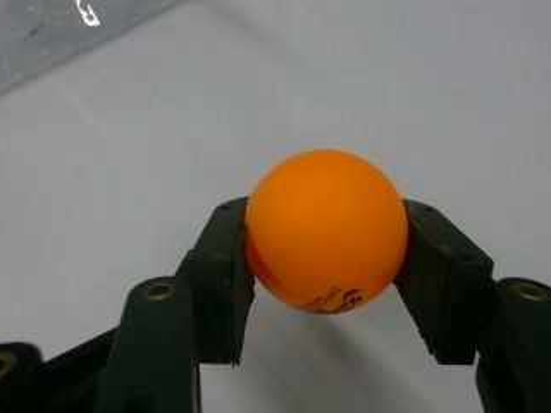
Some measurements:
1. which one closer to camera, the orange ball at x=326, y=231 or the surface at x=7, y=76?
orange ball at x=326, y=231
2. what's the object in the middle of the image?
It's an orange ball with some dark printing near the bottom.
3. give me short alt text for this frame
Robot gripper holding an orange ball
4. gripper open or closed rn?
Partly open, gripping a ball
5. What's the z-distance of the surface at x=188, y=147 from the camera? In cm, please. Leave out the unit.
17.9
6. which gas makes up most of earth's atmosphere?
Nitrogen
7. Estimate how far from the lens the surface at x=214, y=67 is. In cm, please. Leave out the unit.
20.3
